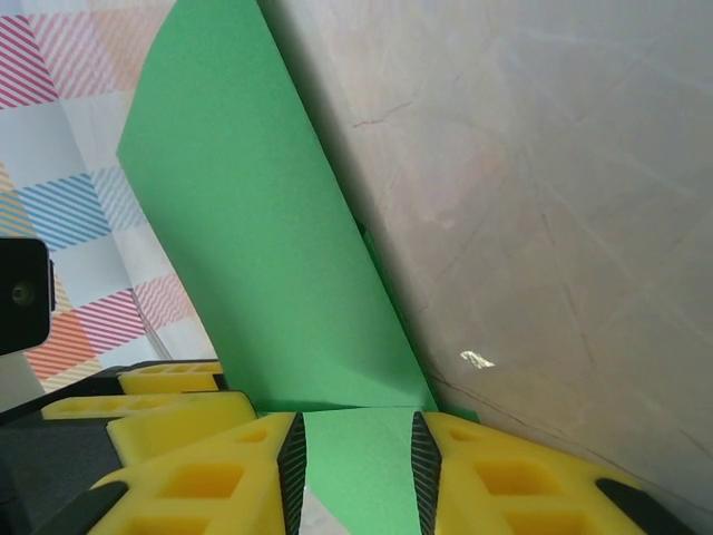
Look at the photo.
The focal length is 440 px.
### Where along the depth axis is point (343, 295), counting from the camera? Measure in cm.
Depth: 10.1 centimeters.

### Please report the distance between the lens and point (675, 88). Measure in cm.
The depth is 4.2 centimeters.

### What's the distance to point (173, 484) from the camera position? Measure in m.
Point (173, 484) sits about 0.066 meters away.

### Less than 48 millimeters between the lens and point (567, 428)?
Nope

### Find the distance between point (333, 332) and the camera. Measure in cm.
Estimated at 10.8 centimeters.

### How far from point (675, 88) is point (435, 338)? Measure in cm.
Estimated: 5.8 centimeters.

